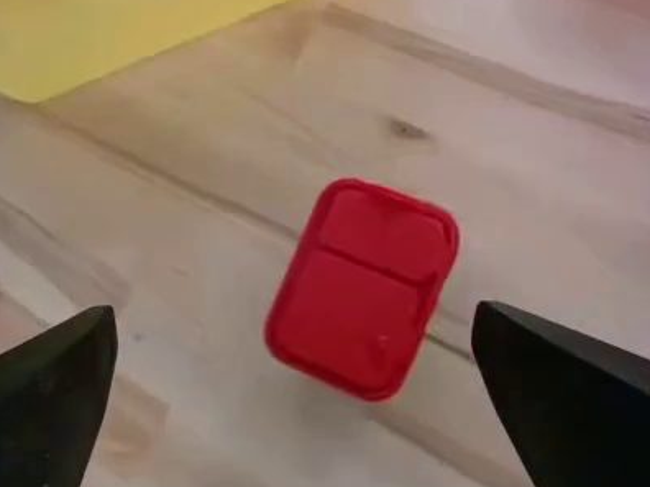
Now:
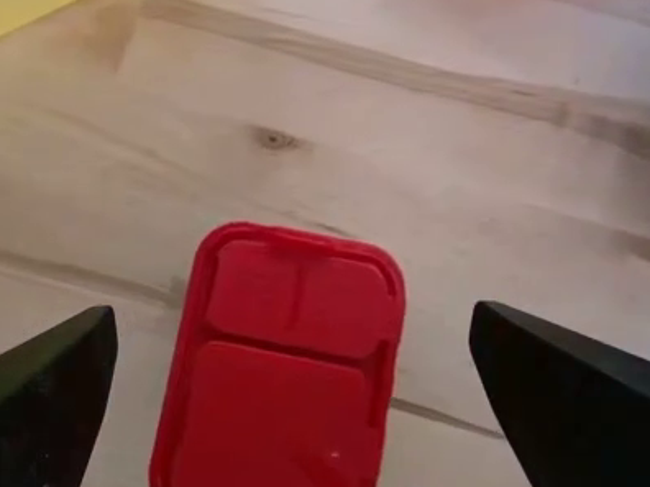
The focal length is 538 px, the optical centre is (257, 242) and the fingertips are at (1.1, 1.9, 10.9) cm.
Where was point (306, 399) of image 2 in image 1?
[373, 299]
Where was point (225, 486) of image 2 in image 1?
[309, 341]
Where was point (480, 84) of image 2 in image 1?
[602, 105]
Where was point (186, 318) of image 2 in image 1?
[305, 234]
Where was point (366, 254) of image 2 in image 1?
[436, 214]
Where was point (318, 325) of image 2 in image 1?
[391, 254]
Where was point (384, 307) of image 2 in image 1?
[440, 251]
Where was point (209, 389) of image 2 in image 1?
[311, 279]
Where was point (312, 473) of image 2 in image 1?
[367, 347]
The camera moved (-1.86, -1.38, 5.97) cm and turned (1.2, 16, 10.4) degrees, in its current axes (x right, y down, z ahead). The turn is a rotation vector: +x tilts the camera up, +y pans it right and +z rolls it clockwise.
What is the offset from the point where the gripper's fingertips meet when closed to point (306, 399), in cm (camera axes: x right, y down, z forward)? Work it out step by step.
Same point in image 1: (373, 299)
Lens distortion: small
Without the rotation = (373, 299) rotated by (-1.2, -16, -10.4) degrees = (231, 301)
Parallax in y = 301 - 399 = -98 px
Pixels from centre = 301 - 242 = 59 px
Depth = (focal length * move down - pixels from centre * move ahead) / parallax = (538 * (-1.38) - 59 * 5.97) / (-98) = (-742.44 - 352.23) / (-98) = -1094.67 / (-98) = 11.2 cm
Right of the camera = (x - centre x) * depth / focal length = (306 - 257) * 11.2 / 538 = 1.0 cm
Down from the camera = (y - centre y) * depth / focal length = (399 - 242) * 11.2 / 538 = 3.3 cm
From the fingertips = (right, down, depth) - fingertips = (1.0, 3.3, 11.2) - (1.1, 1.9, 10.9) = (-0.1, 1.4, 0.3) cm
If I closed now, would that point be between the fingertips? maybe
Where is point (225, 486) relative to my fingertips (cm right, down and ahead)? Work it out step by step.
Same point in image 1: (309, 341)
Lens distortion: small
Without the rotation = (309, 341) rotated by (-1.2, -16, -10.4) degrees = (177, 356)
Parallax in y = 356 - 486 = -130 px
Pixels from centre = 356 - 242 = 114 px
Depth = (focal length * move down - pixels from centre * move ahead) / parallax = (538 * (-1.38) - 114 * 5.97) / (-130) = (-742.44 - 680.58) / (-130) = -1423.02 / (-130) = 10.9 cm
Right of the camera = (x - centre x) * depth / focal length = (225 - 257) * 10.9 / 538 = -0.6 cm
Down from the camera = (y - centre y) * depth / focal length = (486 - 242) * 10.9 / 538 = 4.9 cm
From the fingertips = (right, down, depth) - fingertips = (-0.6, 4.9, 10.9) - (1.1, 1.9, 10.9) = (-1.7, 3.0, 0.0) cm
If I closed now, would that point be between the fingertips? no
